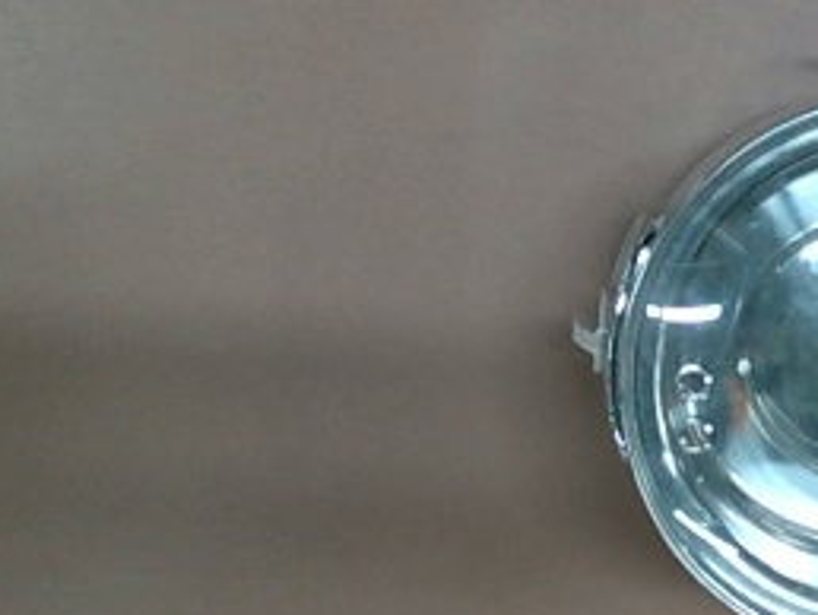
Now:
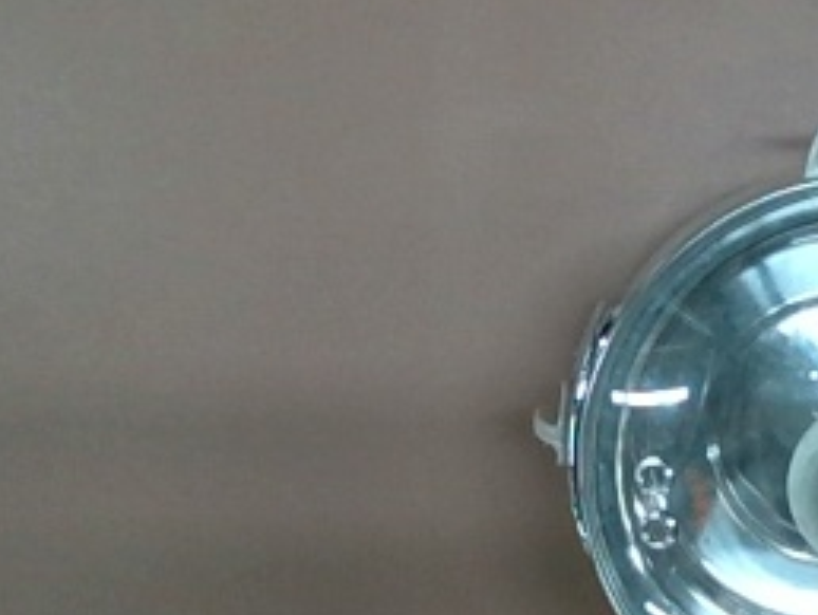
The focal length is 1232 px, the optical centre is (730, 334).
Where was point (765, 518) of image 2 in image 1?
[792, 435]
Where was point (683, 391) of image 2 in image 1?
[716, 309]
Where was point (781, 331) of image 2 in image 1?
[816, 251]
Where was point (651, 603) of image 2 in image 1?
[681, 511]
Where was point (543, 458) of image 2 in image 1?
[580, 366]
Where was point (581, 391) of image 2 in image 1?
[621, 301]
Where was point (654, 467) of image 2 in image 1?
[694, 373]
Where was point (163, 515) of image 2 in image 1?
[200, 412]
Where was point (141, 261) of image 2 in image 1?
[183, 161]
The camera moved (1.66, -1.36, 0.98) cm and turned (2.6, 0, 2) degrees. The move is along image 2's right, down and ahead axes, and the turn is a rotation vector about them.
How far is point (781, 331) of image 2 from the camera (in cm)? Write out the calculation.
In image 1: (816, 251)
Lens distortion: small
Corrected for the turn = (816, 251) rotated by (-2.6, 0, -2) degrees = (814, 304)
Disparity in x = 814 - 781 = 33 px
Pixels from centre = 814 - 730 = 84 px
Depth = (focal length × move right - pixels from centre × move ahead) / disparity = (1232 × 1.66 - 84 × 0.98) / 33 = (2045.12 - 82.32) / 33 = 1962.8 / 33 = 59.5 cm
